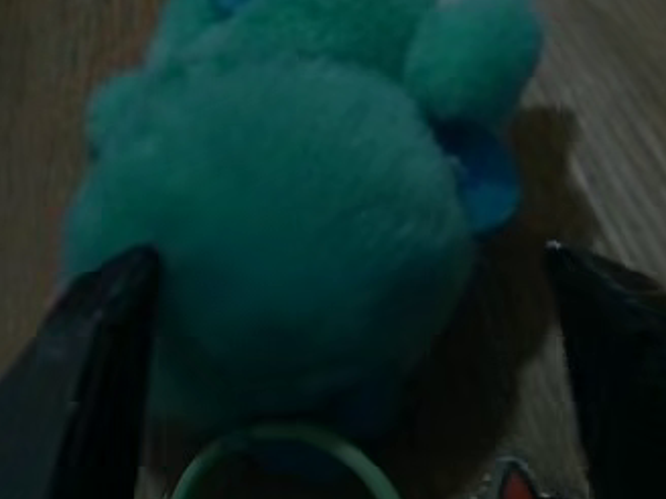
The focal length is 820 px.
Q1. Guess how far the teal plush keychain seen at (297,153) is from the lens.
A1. Close to 11.1cm.

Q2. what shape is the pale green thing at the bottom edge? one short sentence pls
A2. It's a thin curved band, like part of a ring.

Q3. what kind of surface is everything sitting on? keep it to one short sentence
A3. It's a brownish surface with a wood-like grain.

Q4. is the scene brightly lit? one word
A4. No

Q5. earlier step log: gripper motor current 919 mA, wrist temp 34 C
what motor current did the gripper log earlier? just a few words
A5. 919 mA

